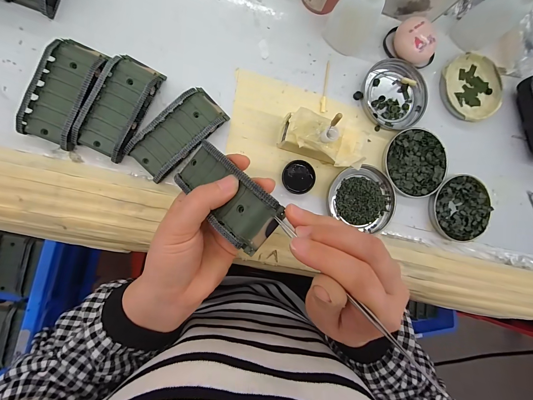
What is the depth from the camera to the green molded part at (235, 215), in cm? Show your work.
Edge pixels: (186, 163), (270, 235)
Physical span across the line of sight ≈ 8.5 cm
Apparent span = √((270 - 186)² + (235 - 163)²) = 111 px
Focal length ≈ 250 px
Distance = focal length · physical span / apparent span = 250 · 8.5 / 111 = 19.1 cm
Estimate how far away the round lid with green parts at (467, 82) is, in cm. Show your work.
Edge pixels: (470, 52), (470, 121)
Physical span across the line of sight ≈ 8.5 cm
Apparent span = 121 - 52 = 69 px
Distance = focal length · physical span / apparent span = 250 · 8.5 / 69 = 30.8 cm
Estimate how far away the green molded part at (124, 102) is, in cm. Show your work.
Edge pixels: (140, 62), (93, 149)
Physical span across the line of sight ≈ 9.4 cm
Apparent span = √((140 - 93)² + (149 - 62)²) = 99 px
Distance = focal length · physical span / apparent span = 250 · 9.4 / 99 = 23.7 cm
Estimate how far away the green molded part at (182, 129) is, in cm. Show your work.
Edge pixels: (141, 165), (212, 99)
Physical span across the line of sight ≈ 9.5 cm
Apparent span = √((212 - 141)² + (165 - 99)²) = 97 px
Distance = focal length · physical span / apparent span = 250 · 9.5 / 97 = 24.5 cm
